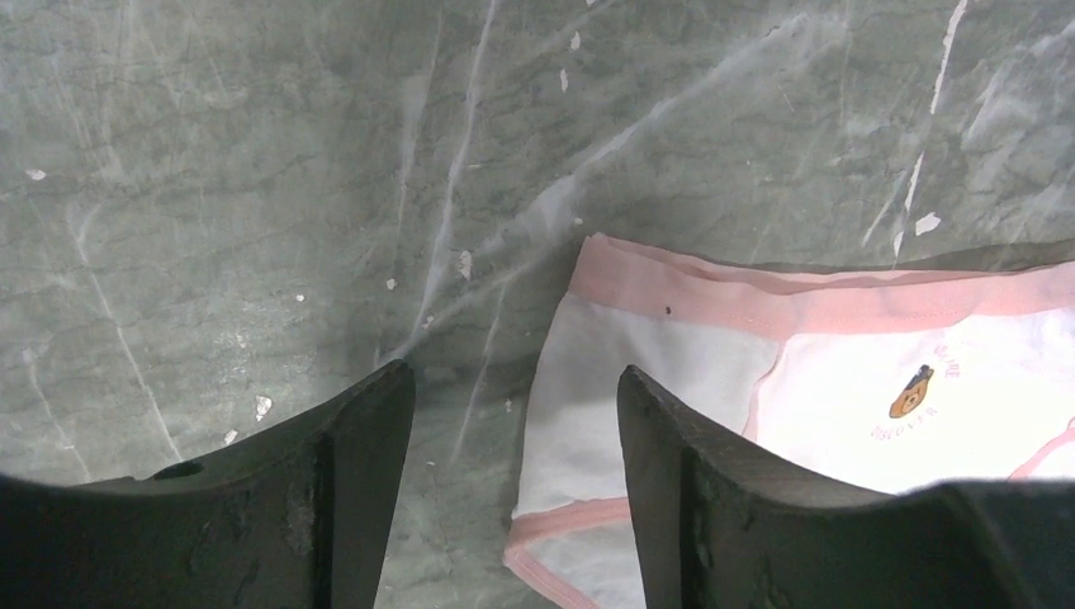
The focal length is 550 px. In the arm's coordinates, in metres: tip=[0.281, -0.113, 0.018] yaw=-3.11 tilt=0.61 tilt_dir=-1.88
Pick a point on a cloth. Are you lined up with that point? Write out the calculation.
Cloth: pixel (894, 374)
Going straight down, the gripper lands at: (507, 359)
Offset right in the picture ≈ 0.137 m
Offset up in the picture ≈ -0.016 m
Picture right, in the arm's axes = (cos(yaw), sin(yaw)) = (cos(-3.11), sin(-3.11)) = (-1.000, -0.032)
Picture up, in the arm's axes = (-sin(yaw), cos(yaw)) = (0.032, -1.000)
Move = offset right × picture right + offset up × picture up = 0.137 × (-1.000, -0.032) + (-0.016) × (0.032, -1.000) = (-0.138, 0.012) m
New position = tip + move = (0.281, -0.113) + (-0.138, 0.012) = (0.143, -0.101) m
Length of the move = √((-0.138)² + 0.012²) = 0.139 m
Lined up (within 0.02 m)? 0.139 ≥ 0.02, so no
